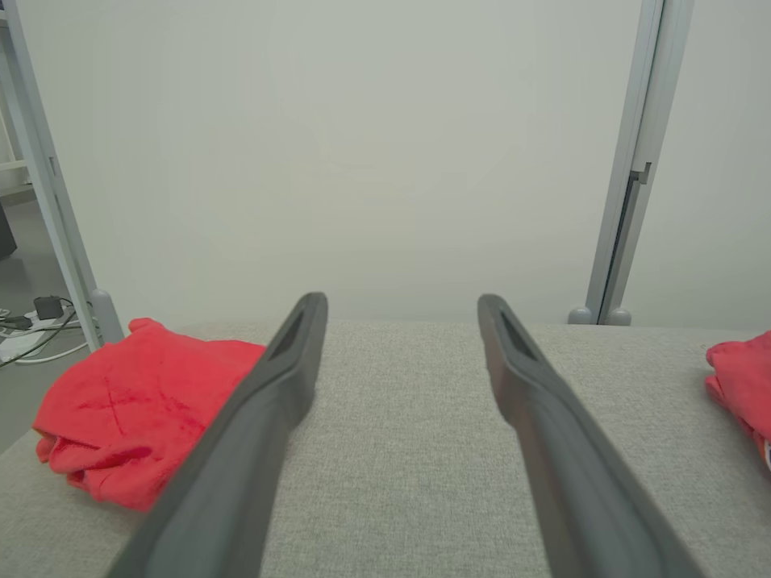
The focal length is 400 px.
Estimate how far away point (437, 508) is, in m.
0.231
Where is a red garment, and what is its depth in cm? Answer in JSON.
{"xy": [130, 408], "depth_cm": 26.1}
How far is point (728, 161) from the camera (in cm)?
61.0
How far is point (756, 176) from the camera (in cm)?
61.5
